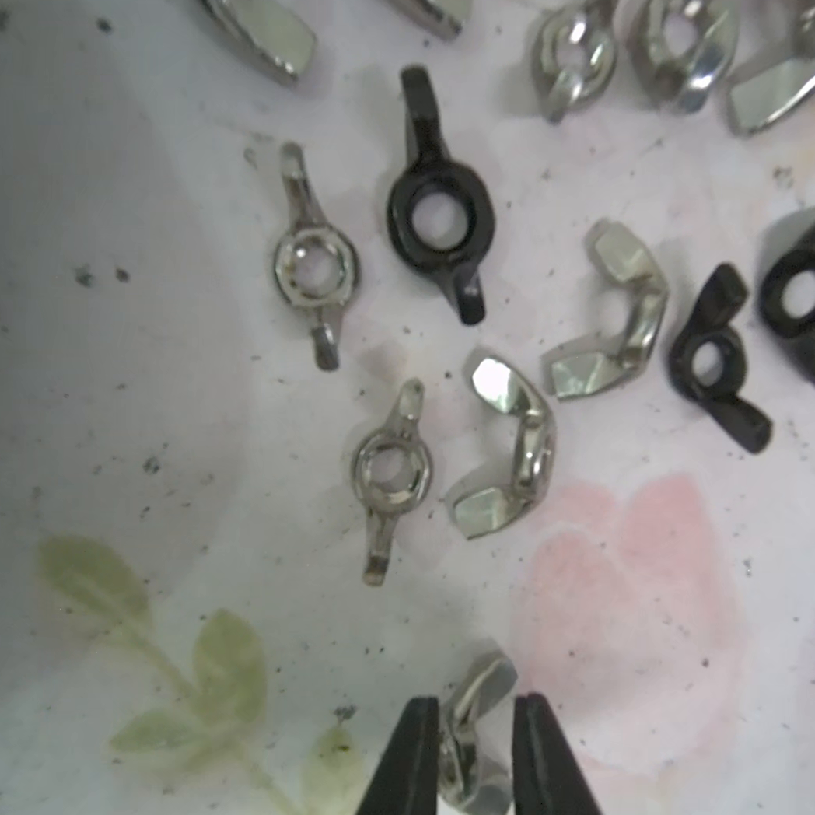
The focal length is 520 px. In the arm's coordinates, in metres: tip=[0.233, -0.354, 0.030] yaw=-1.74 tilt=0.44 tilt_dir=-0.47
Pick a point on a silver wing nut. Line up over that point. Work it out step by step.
Silver wing nut: pixel (470, 743)
Spot straight below the gripper: (468, 687)
Gap right in the image ≈ 0.001 m
Gap up in the image ≈ -0.011 m
Image right, in the arm's axes = (cos(yaw), sin(yaw)) = (cos(-1.74), sin(-1.74)) = (-0.168, -0.986)
Image up, in the arm's axes = (-sin(yaw), cos(yaw)) = (0.986, -0.168)
Move = gap right × image right + gap up × image up = 0.001 × (-0.168, -0.986) + (-0.011) × (0.986, -0.168) = (-0.011, 0.001) m
New position = tip + move = (0.233, -0.354) + (-0.011, 0.001) = (0.222, -0.353) m
Distance to move = √((-0.011)² + 0.001²) = 0.011 m
Lined up already (within 0.02 m)? 0.011 < 0.02, so yes
